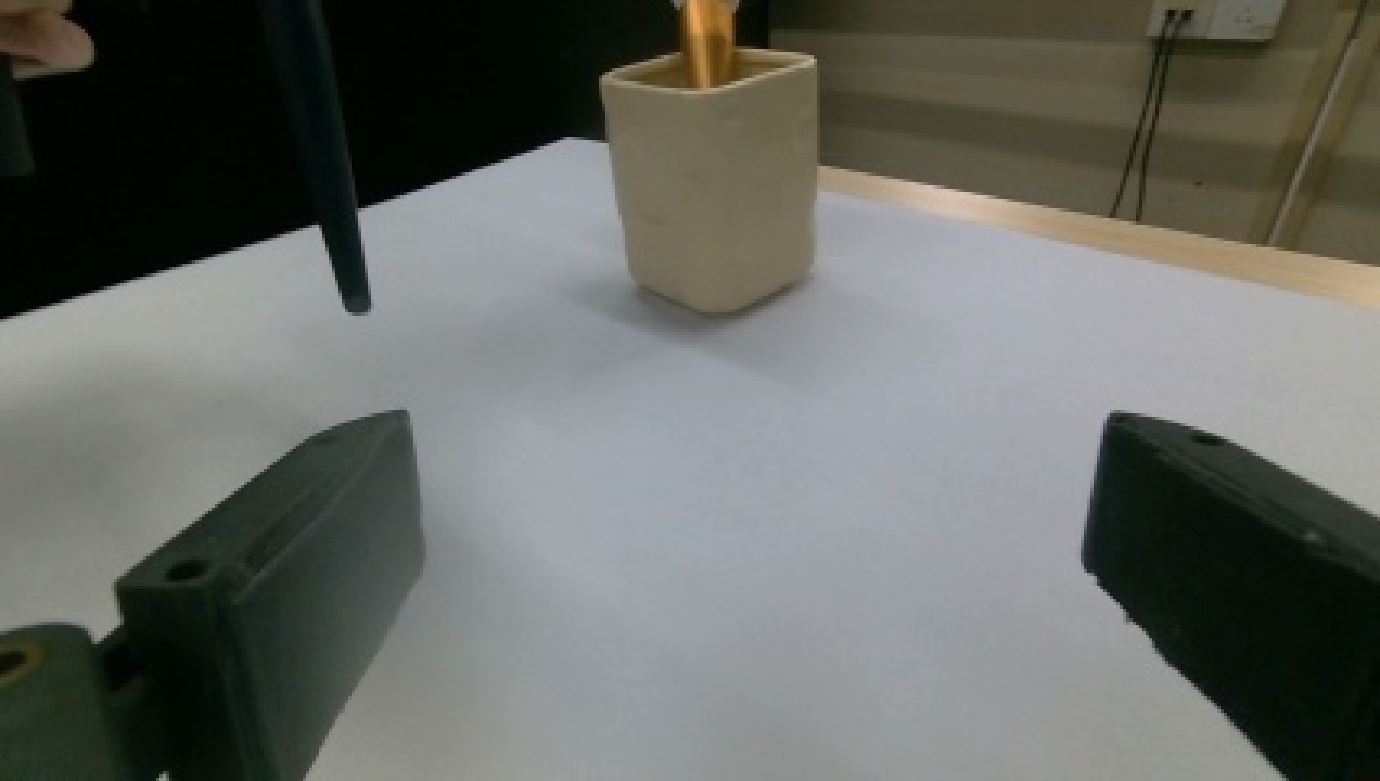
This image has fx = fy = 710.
| estimated width of the cup located at <711, 148> | 3.7 in |
| the cup located at <711, 148> distance from viewpoint | 11.7 in |
